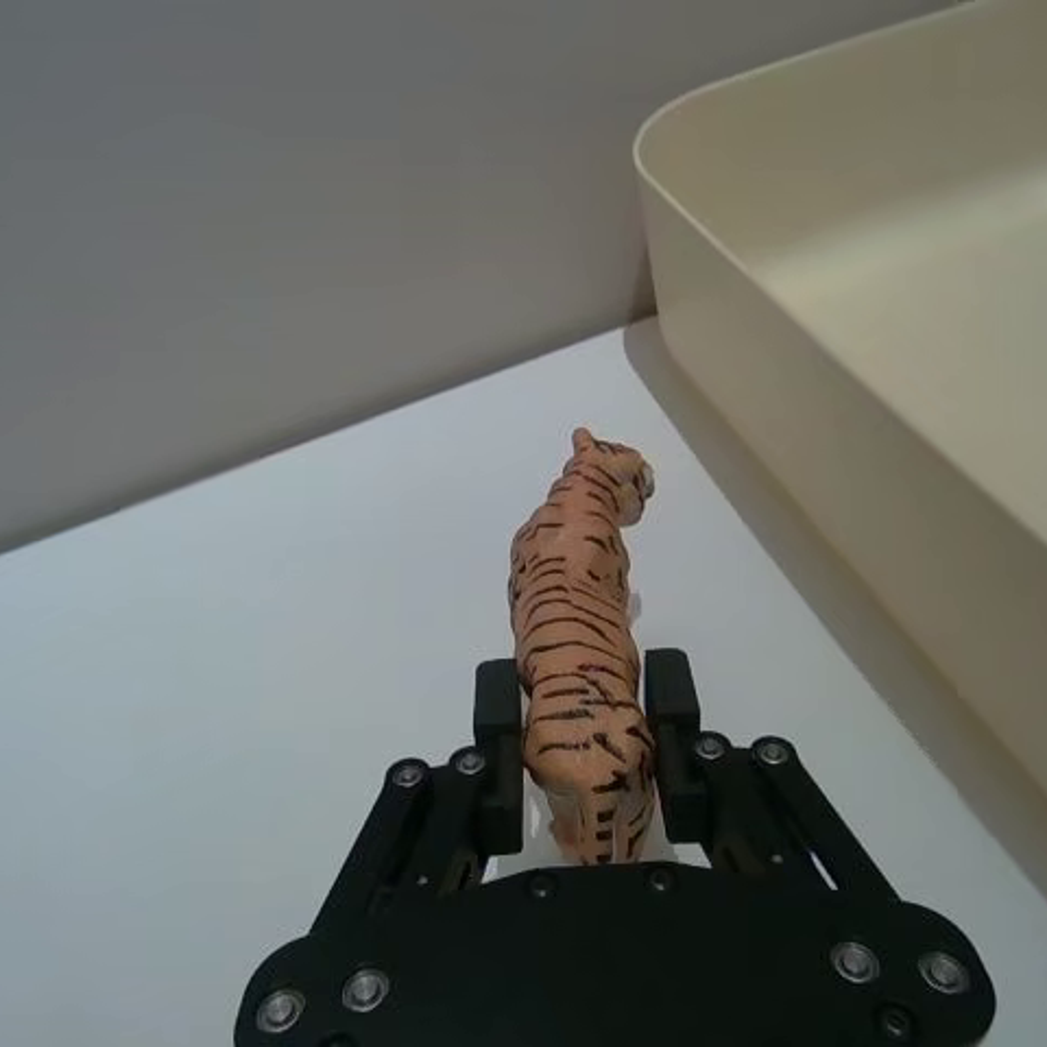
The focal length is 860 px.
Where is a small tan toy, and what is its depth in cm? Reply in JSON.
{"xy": [590, 751], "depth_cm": 15.2}
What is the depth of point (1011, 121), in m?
0.336
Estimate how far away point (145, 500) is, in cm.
30.7
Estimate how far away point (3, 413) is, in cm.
26.7
